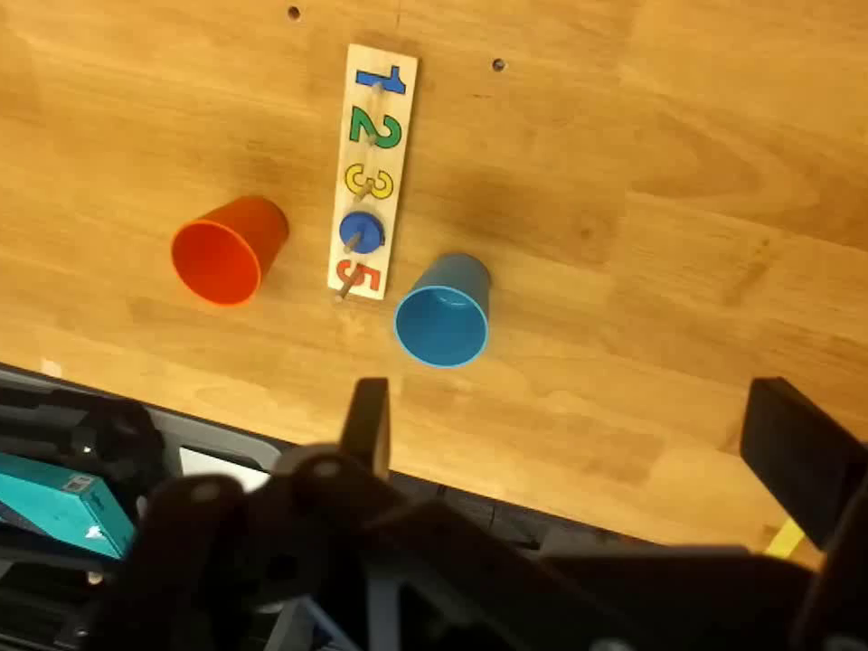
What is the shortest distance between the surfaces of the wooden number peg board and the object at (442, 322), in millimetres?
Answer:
25 millimetres
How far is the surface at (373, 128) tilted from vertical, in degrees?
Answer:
88 degrees
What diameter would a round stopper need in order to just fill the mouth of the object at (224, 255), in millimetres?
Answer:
70 millimetres
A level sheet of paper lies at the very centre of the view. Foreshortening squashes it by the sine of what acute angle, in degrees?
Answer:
56 degrees
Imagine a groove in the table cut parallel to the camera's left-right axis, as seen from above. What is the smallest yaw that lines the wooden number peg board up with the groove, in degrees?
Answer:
81 degrees
